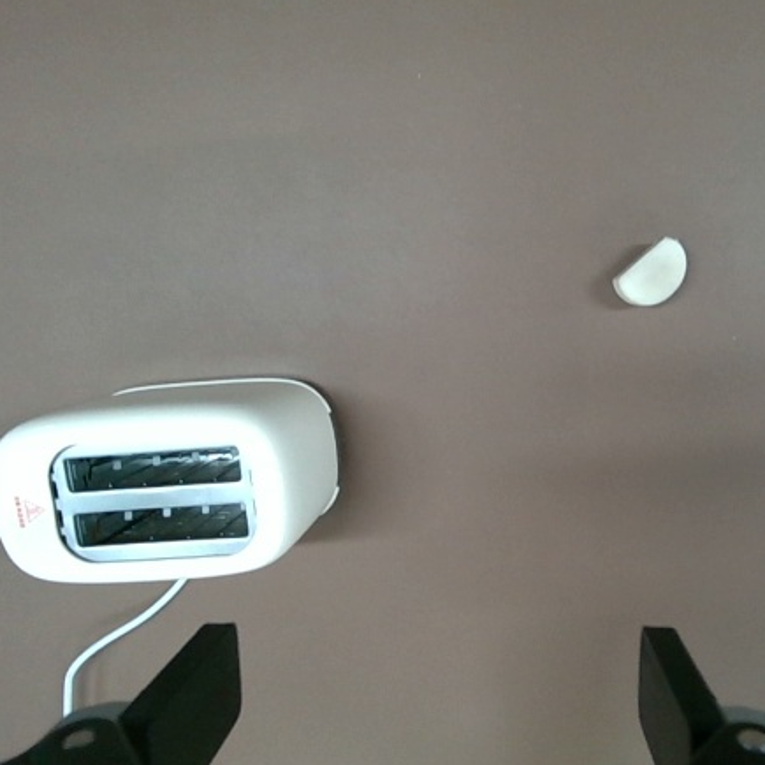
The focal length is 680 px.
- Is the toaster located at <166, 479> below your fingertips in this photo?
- No.
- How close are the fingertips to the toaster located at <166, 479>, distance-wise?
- Something like 0.420 meters.
